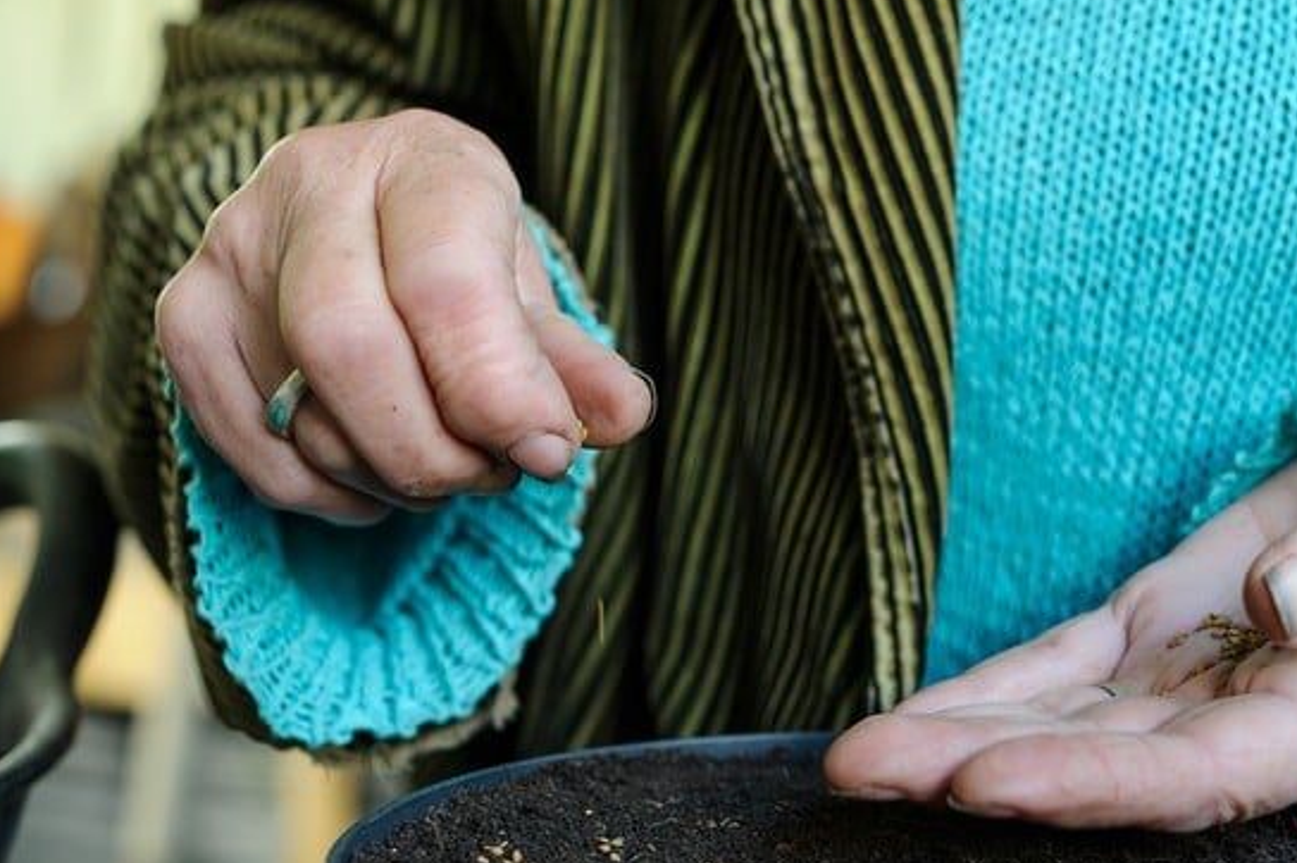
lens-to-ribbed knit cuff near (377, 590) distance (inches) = 23.1
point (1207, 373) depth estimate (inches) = 23.3
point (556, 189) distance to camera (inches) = 24.5
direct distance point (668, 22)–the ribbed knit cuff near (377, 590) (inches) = 6.2
